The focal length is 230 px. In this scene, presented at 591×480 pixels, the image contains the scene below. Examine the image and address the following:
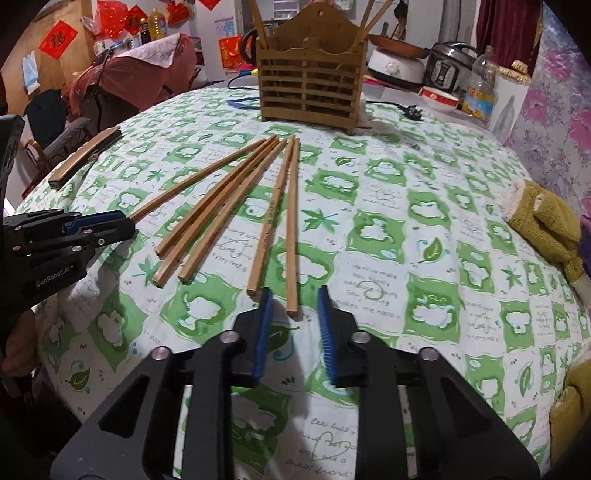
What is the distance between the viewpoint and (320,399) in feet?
0.293

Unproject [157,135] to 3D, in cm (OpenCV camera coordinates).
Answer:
(-22.6, -16.4, 29.6)

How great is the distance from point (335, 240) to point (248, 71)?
3.385 ft

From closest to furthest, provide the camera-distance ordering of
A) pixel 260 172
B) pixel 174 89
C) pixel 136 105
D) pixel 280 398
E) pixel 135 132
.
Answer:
pixel 280 398 → pixel 260 172 → pixel 135 132 → pixel 136 105 → pixel 174 89

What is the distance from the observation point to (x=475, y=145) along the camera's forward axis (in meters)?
0.322

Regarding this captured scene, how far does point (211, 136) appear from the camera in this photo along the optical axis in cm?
27.4

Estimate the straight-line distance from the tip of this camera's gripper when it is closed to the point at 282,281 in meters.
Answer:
0.015

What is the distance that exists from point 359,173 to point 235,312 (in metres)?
0.173

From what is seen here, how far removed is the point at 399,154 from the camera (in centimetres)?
24.9

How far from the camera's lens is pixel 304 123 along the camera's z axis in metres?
0.305

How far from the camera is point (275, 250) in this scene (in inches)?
5.99

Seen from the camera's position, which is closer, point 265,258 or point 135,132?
point 265,258

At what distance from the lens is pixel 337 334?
0.080 m

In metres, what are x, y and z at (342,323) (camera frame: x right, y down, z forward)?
(0.019, 0.036, 0.088)

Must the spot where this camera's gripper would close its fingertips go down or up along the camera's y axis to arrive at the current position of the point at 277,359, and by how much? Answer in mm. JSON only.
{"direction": "down", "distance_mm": 27}

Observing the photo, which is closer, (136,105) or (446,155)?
(446,155)

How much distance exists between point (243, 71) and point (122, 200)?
38.16 inches

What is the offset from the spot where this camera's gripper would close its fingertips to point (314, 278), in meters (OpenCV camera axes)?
(0.010, -0.010, 0.008)

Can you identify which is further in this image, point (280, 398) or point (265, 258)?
point (265, 258)

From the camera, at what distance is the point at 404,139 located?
28.4cm

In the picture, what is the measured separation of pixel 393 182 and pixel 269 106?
217 millimetres

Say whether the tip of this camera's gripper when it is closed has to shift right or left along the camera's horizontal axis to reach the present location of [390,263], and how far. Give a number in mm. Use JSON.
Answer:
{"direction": "right", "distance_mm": 63}

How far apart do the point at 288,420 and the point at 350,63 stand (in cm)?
33.7

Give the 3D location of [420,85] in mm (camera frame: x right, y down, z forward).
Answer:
(474, -575, 628)

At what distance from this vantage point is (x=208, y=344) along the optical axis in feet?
0.228

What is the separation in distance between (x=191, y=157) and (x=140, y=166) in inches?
2.87

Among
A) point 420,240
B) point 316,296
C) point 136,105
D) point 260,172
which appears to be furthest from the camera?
point 136,105
